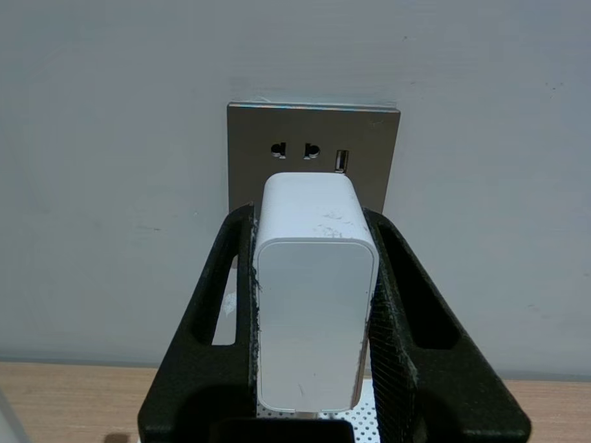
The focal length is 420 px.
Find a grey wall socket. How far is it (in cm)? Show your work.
Pixel: (313, 138)
Edge pixels: (227, 155), (392, 158)
Span in pixels = √((392 - 227)² + (158 - 155)²) = 165 px
True span ≈ 8.1 cm
Depth = focal length · true span / span in pixels = 420 · 8.1 / 165 = 20.6 cm
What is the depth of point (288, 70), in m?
0.193
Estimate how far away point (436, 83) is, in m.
0.198
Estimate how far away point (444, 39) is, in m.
0.189
